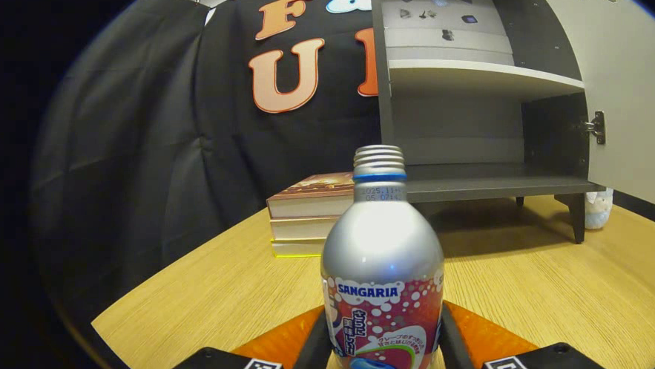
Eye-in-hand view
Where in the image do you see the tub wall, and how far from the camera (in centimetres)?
I can't find the tub wall in this picture.
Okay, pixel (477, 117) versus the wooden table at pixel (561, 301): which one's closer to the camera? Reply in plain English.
The wooden table at pixel (561, 301) is in front.
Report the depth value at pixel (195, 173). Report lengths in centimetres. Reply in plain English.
Around 85.9 cm.
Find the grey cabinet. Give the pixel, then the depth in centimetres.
(480, 115), 48.2 cm
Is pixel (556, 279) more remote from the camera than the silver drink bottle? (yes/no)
yes
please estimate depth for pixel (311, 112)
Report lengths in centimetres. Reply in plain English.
Pixel (311, 112) sits about 80.1 cm away.
